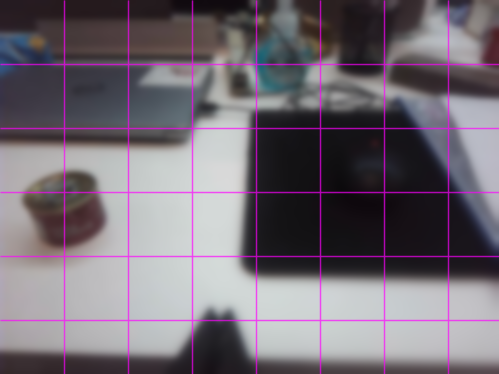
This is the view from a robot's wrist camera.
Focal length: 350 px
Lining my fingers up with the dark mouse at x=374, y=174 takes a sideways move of 112 mm right.
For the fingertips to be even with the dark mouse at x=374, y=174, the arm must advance 215 mm.
